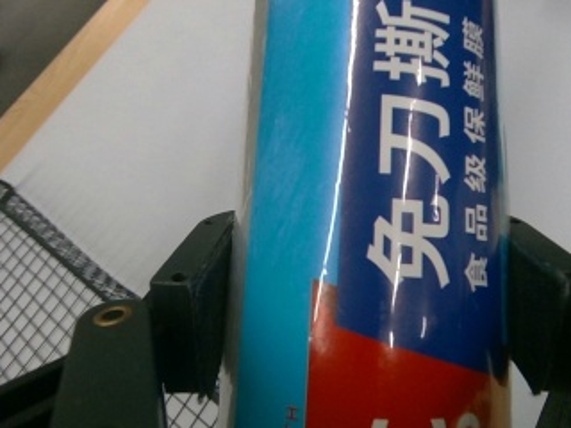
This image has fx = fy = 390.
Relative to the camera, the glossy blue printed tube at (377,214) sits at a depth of 0.065m.
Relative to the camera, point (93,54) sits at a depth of 0.458m.
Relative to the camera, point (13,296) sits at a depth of 0.347m.
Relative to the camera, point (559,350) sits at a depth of 0.065m.
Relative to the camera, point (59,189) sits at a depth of 0.381m.
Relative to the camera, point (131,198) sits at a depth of 0.352m.
